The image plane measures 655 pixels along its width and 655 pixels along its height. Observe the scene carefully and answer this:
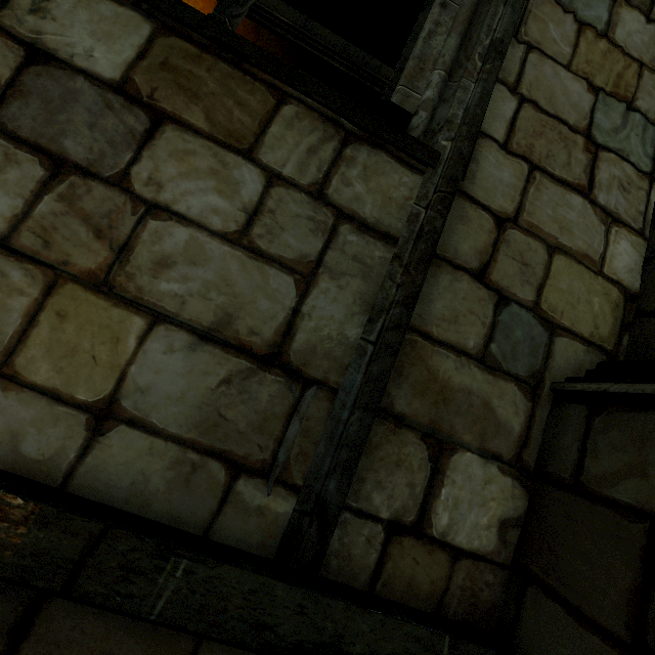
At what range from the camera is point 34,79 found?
115cm

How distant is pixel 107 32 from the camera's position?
1242 millimetres

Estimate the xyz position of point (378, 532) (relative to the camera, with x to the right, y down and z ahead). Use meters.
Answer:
(0.19, 0.75, 1.20)

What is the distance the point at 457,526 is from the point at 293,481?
68 cm

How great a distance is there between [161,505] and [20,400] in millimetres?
543

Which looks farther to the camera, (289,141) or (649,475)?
(289,141)

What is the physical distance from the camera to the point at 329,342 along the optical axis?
1263 mm

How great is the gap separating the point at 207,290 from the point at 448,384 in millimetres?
1024

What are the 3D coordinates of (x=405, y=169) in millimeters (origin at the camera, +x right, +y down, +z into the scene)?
(347, -702, 1453)

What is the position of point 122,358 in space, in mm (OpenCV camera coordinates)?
(-685, 104, 1093)

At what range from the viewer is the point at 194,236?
3.95ft

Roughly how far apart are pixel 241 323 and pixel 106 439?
22.1 inches

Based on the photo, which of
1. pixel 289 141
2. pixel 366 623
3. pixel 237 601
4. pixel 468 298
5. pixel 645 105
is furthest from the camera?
pixel 645 105

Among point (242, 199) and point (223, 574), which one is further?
point (242, 199)

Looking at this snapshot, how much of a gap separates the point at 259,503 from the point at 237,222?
102 centimetres

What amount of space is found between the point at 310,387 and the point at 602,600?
3.66 feet

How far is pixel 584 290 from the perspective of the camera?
160cm

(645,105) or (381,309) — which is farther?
(645,105)

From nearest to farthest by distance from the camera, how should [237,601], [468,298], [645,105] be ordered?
[237,601], [468,298], [645,105]

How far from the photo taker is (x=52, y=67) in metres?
1.18

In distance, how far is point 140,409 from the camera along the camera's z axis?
42.9 inches

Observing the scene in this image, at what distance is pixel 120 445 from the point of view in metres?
1.06

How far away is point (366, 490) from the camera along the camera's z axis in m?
1.22
